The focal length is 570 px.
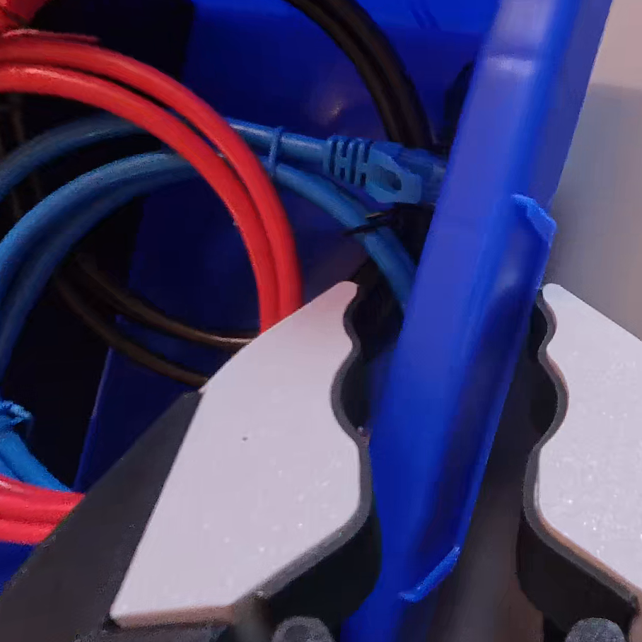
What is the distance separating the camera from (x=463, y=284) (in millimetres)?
101

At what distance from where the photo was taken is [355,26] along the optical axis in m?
0.132

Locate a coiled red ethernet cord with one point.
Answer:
(30,107)

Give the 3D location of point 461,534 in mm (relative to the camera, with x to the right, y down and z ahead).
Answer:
(31, 46, 119)

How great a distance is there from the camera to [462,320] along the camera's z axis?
0.101m

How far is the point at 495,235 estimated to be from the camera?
0.323 feet

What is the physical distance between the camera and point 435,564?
114mm

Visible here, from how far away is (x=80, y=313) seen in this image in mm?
182

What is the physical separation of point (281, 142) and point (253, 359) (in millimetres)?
59

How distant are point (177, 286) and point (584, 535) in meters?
0.165

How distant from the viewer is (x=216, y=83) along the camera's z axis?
20.1cm

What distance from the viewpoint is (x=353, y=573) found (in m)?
0.073

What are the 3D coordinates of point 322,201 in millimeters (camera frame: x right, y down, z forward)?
(2, -28, 138)

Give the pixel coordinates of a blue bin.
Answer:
[537, 107]
